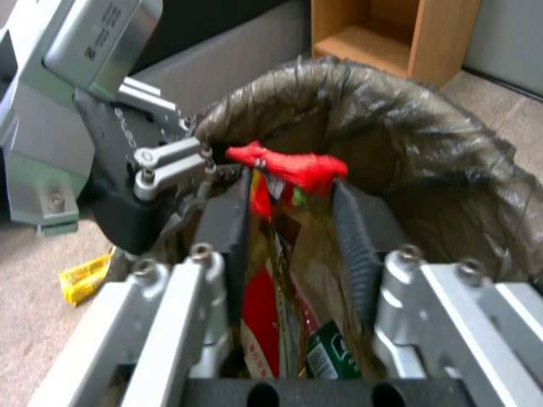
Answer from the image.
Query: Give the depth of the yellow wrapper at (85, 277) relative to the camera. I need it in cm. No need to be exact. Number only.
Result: 62
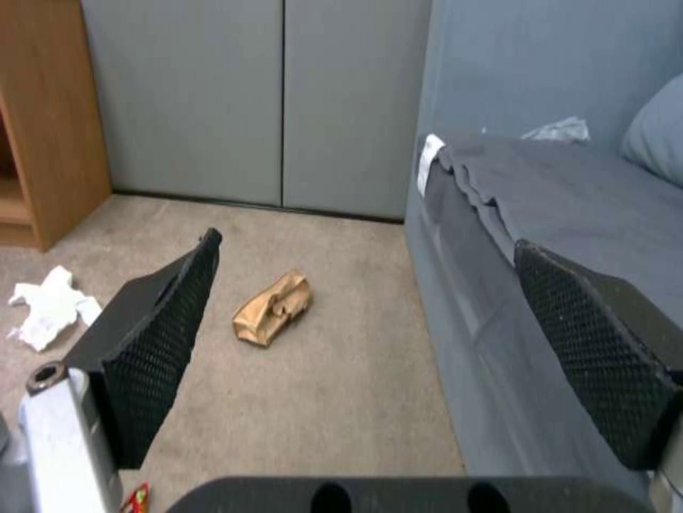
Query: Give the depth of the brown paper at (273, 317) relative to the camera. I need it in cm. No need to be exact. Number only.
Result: 70
